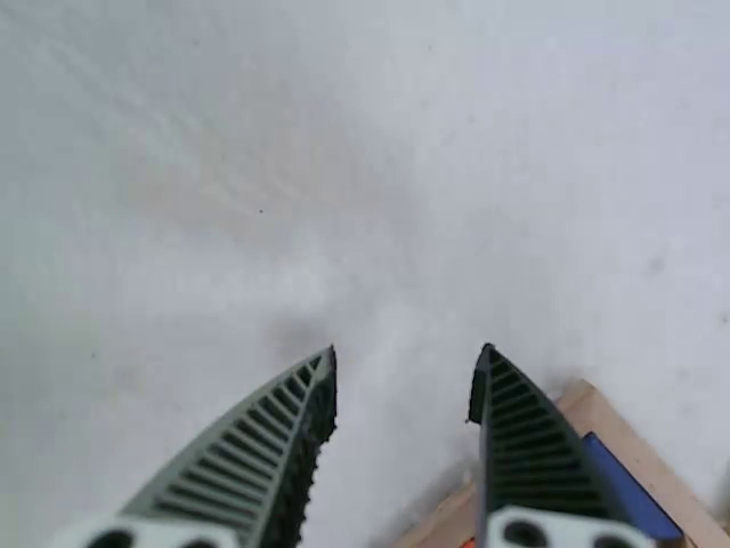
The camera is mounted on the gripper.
The camera is separated from pixel x=573, y=64 by 14.3 centimeters.
The distance of pixel x=242, y=427 from pixel x=359, y=331 is about 5.9 centimeters.
Measured from the camera, pixel x=494, y=448 is 9.2 centimeters away.
For pixel x=420, y=164 versus pixel x=242, y=427, the deeper object is pixel x=420, y=164.
Pixel x=380, y=64 sits 14.0 centimeters from the camera.
